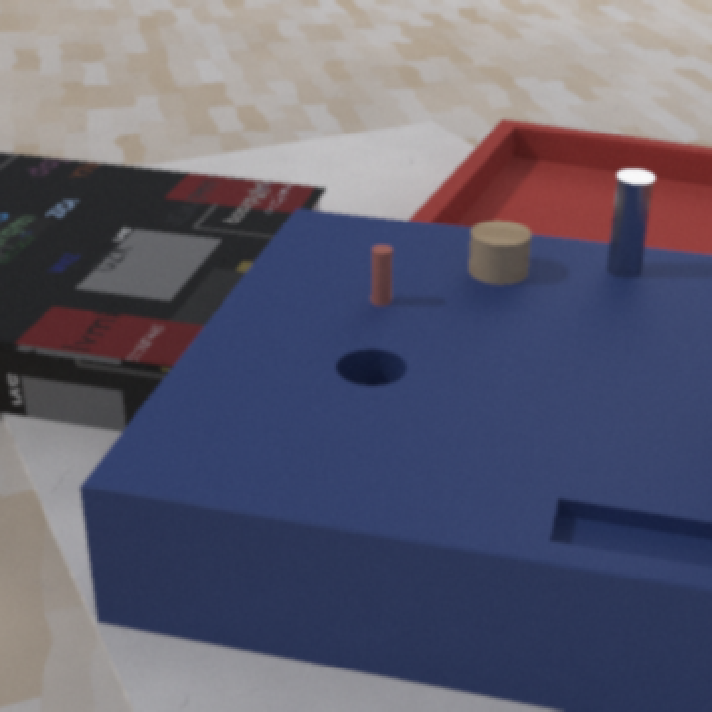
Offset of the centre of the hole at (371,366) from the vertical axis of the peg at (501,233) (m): 0.06
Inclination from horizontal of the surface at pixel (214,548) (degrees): 90
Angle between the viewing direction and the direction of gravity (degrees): 60
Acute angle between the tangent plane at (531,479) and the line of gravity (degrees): 90
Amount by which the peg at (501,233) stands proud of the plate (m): 0.01
